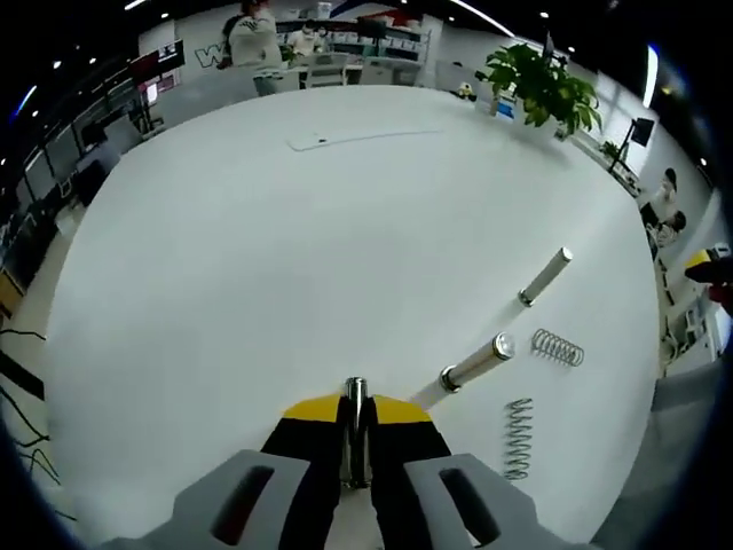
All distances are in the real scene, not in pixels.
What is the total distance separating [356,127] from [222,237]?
315 millimetres

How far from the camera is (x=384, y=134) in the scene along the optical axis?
13.67 inches

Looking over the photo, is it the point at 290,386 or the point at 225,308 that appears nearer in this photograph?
the point at 290,386

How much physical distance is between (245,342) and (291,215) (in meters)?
0.122

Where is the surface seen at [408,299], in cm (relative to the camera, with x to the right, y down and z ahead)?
(3.3, 1.0, 16.4)

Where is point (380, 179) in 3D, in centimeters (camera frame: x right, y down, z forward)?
(2.3, -11.9, 25.4)

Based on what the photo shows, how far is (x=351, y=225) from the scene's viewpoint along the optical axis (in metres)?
0.204

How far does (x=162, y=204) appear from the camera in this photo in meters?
0.225

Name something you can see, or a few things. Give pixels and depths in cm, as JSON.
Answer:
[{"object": "metal pin", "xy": [355, 393], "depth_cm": 11.5}]

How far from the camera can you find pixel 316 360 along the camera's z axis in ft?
0.446

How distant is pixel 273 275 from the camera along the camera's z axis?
6.66 inches

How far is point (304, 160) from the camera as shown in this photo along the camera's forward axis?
275mm

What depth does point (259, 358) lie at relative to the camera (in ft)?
0.439

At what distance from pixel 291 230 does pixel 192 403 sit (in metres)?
0.155

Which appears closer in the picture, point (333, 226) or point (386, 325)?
point (386, 325)

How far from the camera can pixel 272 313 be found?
0.499 feet

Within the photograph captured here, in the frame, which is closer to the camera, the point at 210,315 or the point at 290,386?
the point at 290,386
